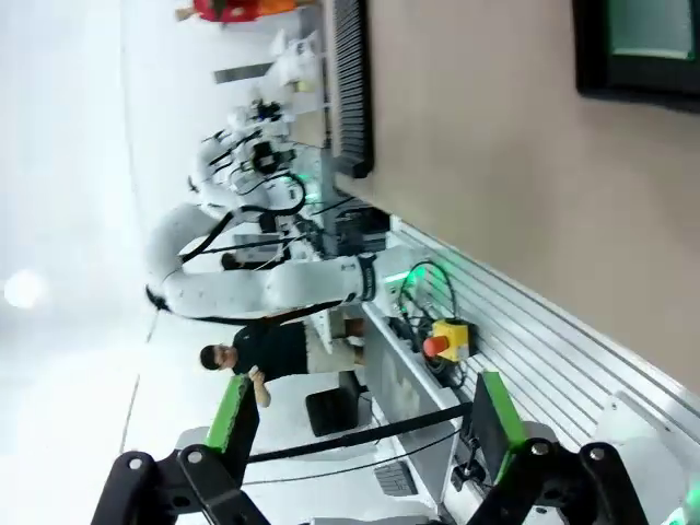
Q: Report the depth value at point (567, 100). Report lengths in centimeters.
A: 31.0 centimetres.
Q: 140 centimetres — is point (327, 302) closer than that to the camera? Yes or no?
A: yes
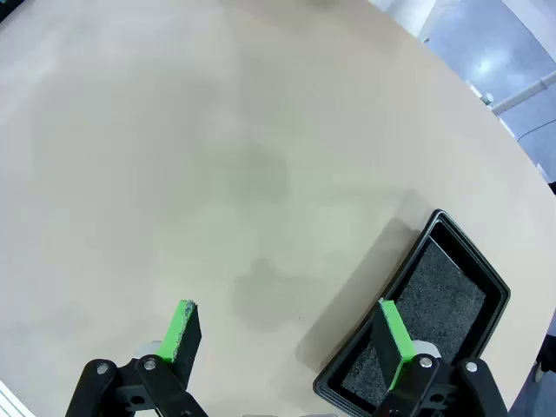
Q: Report the depth value at point (336, 312). Report lengths in centimeters.
A: 25.9 centimetres.
Q: 14 centimetres — is point (122, 12) closer than that to the camera? Yes or no?
A: no
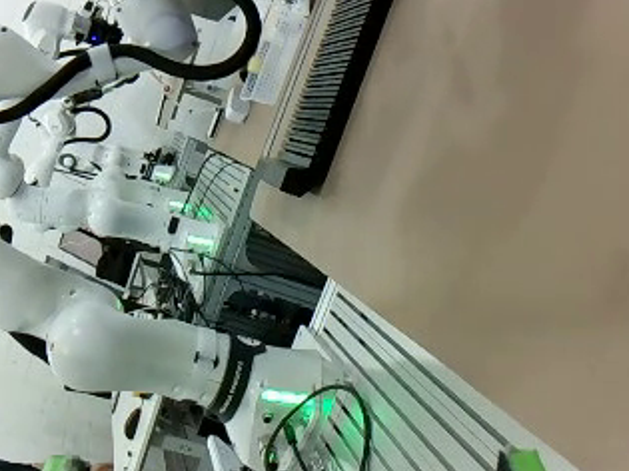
Q: Report the depth value at point (134, 218). Report lengths in centimeters.
A: 215.7 centimetres.
Q: 30 centimetres — is point (548, 328) closer than that to the camera? Yes or no?
A: no
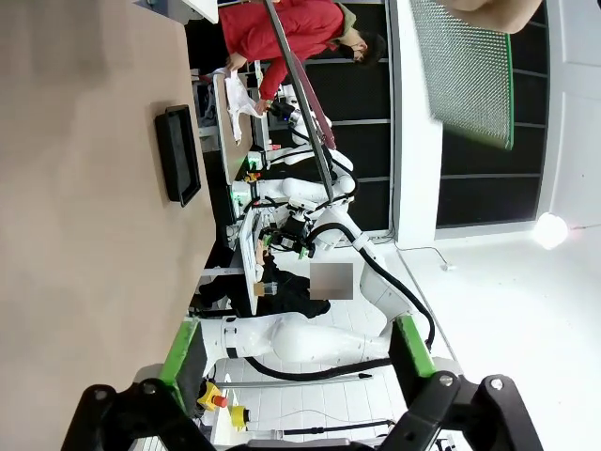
Q: Report the depth value at point (475, 232). Report lengths in centimeters.
A: 526.6 centimetres.
Q: 200 centimetres — is point (580, 128) closer than that to the camera? Yes or no?
A: no
